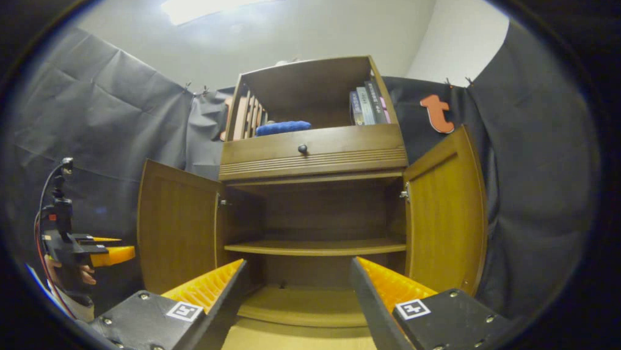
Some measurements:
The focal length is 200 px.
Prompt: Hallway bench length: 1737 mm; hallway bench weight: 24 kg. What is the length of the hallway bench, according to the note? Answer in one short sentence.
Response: The hallway bench is 1737 mm long.

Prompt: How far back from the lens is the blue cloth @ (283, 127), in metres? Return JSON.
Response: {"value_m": 0.615}

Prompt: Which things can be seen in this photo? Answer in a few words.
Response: Wooden cabinet, books, blue item, gripper fingers, dark sheeting, letter t, ceiling light

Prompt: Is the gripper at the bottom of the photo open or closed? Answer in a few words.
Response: It is open.

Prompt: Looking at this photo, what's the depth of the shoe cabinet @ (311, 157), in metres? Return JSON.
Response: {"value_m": 0.539}

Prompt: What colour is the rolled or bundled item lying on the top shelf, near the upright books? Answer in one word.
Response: Blue

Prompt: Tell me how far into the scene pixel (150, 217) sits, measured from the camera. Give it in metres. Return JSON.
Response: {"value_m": 0.305}

